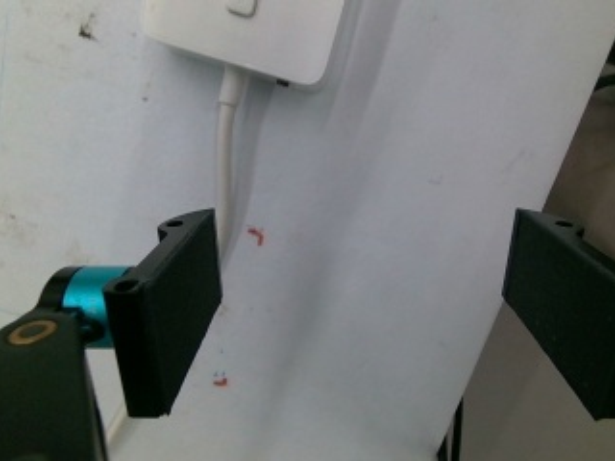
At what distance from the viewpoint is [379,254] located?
0.23 meters

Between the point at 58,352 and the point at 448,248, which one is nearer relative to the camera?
the point at 58,352

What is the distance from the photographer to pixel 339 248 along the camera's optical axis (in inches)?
9.14

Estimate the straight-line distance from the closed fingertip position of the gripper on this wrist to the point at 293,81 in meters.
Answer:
0.11

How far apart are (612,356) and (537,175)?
0.17 meters

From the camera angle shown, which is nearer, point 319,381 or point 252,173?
point 252,173

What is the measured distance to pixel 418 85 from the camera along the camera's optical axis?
0.691 ft

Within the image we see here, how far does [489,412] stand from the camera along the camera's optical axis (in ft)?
3.27

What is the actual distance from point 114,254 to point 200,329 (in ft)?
0.55

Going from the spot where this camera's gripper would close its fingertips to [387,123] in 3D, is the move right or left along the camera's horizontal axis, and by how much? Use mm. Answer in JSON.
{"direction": "right", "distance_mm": 26}

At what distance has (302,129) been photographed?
22.0 centimetres

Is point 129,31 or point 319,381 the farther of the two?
point 319,381

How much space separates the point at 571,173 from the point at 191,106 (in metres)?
0.31

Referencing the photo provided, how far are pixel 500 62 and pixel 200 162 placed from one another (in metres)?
0.16

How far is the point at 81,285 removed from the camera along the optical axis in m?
0.08

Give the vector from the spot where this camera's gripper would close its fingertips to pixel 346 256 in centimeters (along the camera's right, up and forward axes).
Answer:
(0.7, -0.8, 12.1)

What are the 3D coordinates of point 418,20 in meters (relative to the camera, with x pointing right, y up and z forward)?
(0.055, 0.105, 0.204)

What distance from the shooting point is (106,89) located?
22.2 cm

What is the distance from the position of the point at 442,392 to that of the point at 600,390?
0.19m

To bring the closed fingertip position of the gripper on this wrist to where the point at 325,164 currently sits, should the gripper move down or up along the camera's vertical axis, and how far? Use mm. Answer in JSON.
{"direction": "up", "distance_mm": 42}

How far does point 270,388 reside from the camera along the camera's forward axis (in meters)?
0.25

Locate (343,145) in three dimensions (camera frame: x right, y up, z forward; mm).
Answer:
(19, 45, 220)

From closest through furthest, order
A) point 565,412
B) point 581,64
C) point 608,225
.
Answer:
point 581,64 → point 608,225 → point 565,412

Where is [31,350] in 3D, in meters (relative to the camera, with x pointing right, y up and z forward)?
(-0.041, -0.018, 0.063)

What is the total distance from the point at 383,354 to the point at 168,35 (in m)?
0.20

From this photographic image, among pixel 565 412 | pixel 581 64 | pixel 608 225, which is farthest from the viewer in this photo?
pixel 565 412

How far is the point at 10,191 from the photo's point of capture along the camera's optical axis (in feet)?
0.78
